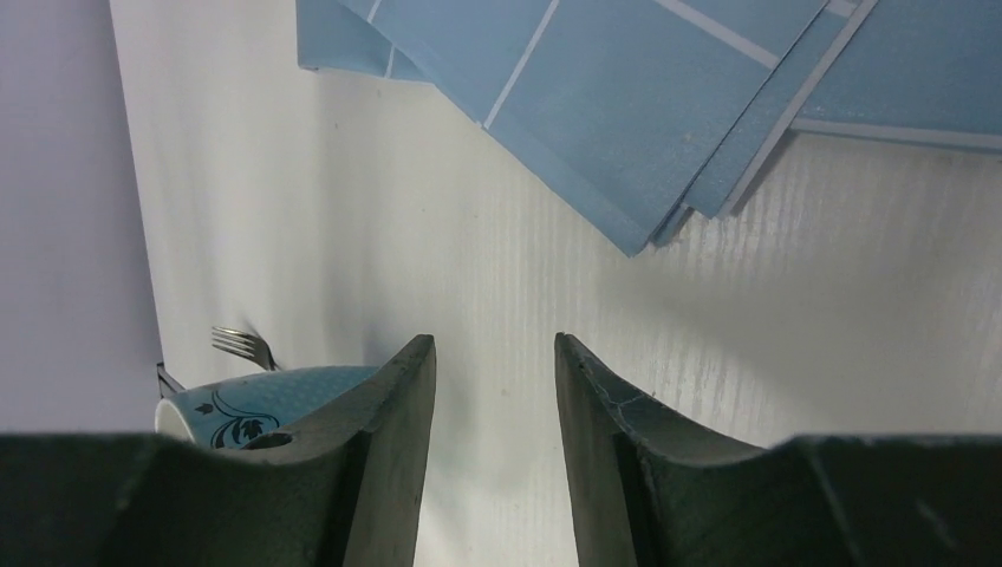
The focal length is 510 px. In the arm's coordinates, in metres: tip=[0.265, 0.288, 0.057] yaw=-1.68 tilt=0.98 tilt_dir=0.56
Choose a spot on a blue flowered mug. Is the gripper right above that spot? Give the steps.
Blue flowered mug: pixel (220, 414)
Spot straight below the gripper: (587, 313)
Error right in the picture ≈ -0.110 m
Error up in the picture ≈ -0.042 m
Picture right, in the arm's axes = (cos(yaw), sin(yaw)) = (cos(-1.68), sin(-1.68)) = (-0.109, -0.994)
Picture up, in the arm's axes = (-sin(yaw), cos(yaw)) = (0.994, -0.109)
Move = error right × picture right + error up × picture up = -0.110 × (-0.109, -0.994) + (-0.042) × (0.994, -0.109) = (-0.030, 0.114) m
Target = tip + move = (0.265, 0.288) + (-0.030, 0.114) = (0.235, 0.402) m
Length of the move = √((-0.030)² + 0.114²) = 0.118 m
Lined up (within 0.02 m)? 0.118 ≥ 0.02, so no
